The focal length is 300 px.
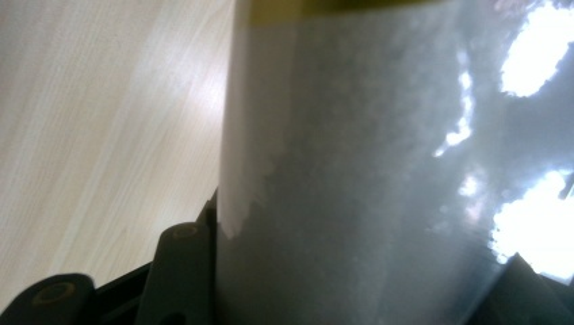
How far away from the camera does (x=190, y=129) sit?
311mm

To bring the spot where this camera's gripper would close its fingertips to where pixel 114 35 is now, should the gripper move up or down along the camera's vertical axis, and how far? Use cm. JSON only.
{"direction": "up", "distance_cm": 8.5}

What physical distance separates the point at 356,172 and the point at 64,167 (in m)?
0.202

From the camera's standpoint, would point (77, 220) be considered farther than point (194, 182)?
No

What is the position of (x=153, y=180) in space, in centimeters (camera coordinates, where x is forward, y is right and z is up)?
(28.5, -12.9, -1.8)

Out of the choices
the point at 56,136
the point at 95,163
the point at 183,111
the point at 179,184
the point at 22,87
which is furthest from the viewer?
the point at 179,184

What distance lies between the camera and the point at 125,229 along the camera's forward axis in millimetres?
274

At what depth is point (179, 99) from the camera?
10.69 inches

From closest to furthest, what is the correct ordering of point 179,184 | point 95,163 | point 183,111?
1. point 95,163
2. point 183,111
3. point 179,184

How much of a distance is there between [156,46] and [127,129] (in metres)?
0.066

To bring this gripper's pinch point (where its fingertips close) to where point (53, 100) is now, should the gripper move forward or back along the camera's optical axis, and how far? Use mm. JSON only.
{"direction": "forward", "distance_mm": 49}

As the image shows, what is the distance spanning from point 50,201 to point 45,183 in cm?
1.5

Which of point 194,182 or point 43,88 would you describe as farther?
point 194,182

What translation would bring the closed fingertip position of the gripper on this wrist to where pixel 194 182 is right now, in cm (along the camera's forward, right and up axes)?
(25.8, -12.5, -1.8)

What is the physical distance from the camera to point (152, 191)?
0.292 metres

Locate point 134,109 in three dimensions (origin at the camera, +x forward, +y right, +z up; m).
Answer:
(0.224, -0.116, 0.041)

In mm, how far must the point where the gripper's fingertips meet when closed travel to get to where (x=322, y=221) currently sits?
56

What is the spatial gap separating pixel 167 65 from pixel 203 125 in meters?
0.103

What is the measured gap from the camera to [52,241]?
0.199 m

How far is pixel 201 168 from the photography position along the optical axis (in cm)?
37.3

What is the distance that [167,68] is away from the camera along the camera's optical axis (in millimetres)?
239

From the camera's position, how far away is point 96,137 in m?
0.200

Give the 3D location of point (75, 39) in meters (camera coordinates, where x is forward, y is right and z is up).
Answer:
(0.160, -0.116, 0.067)

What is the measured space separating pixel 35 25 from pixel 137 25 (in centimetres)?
6.4

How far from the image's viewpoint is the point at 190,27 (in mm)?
246

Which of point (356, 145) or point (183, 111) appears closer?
point (356, 145)
